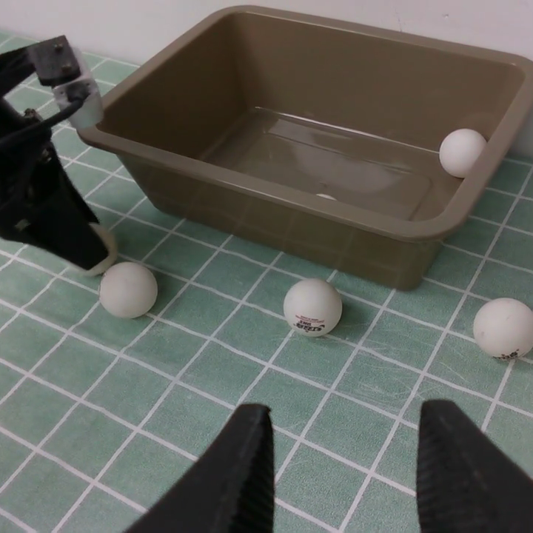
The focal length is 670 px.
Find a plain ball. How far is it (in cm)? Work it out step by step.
Position in the image: (505, 320)
Endpoints: (505, 298), (505, 359)
Size in the image = 359 - 298 = 61 px
True size ≈ 3.9 cm
Distance from the camera = focal length * true size / size in the image = 670 * 3.9 / 61 = 42.8 cm
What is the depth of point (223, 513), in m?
0.079
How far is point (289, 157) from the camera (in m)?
0.612
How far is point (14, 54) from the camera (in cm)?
40.9
